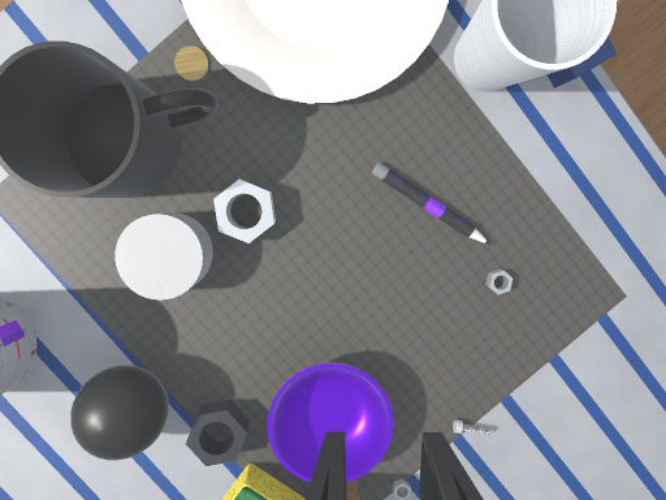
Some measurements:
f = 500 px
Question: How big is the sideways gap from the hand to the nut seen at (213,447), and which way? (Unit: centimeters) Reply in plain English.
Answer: Something like 10.1 cm left.

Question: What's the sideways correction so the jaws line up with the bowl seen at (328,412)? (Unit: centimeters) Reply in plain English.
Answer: Best guess: 1.7 cm left.

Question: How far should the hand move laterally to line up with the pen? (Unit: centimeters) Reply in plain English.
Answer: Something like 5.4 cm right.

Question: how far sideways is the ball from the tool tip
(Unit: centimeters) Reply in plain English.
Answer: 14.8 cm left to line up with the ball.

